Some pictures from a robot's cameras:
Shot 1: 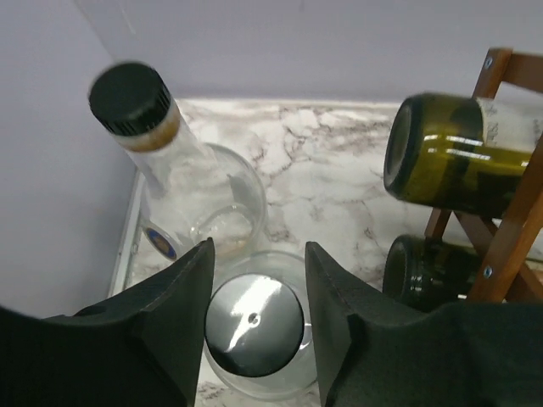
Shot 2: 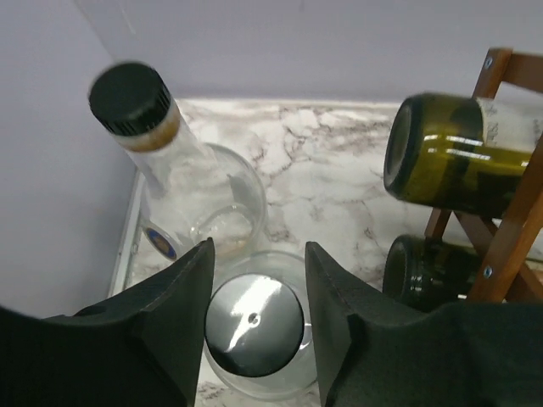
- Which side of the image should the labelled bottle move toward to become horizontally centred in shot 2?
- left
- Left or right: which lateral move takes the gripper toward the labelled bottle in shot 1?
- right
